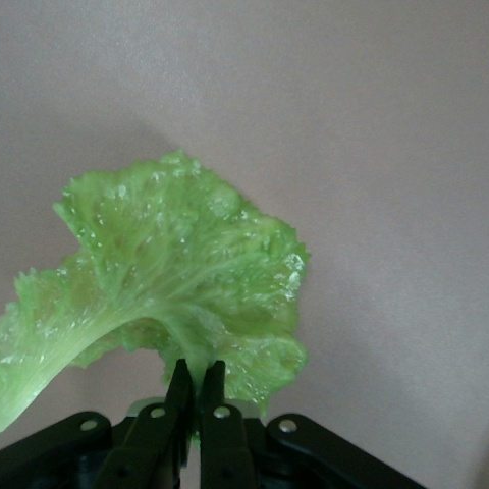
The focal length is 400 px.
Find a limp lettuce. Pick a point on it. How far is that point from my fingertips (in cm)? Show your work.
Where the fingertips would meet: pixel (199, 398), depth ~ 16.4 cm
Limp lettuce: pixel (181, 272), depth ~ 14.7 cm
Forward = object depth - fingertip depth = 14.7 - 16.4 = -1.7 cm
Right of the fingertips ~ -0.5 cm
Down from the fingertips ~ -5.3 cm
Total distance = sqrt(forward**2 + right**2 + down**2) = sqrt((-1.7)**2 + (-0.5)**2 + (-5.3)**2) = 5.6 cm
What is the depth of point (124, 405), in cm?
23.6
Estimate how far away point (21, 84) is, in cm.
20.2
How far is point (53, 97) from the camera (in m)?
0.203
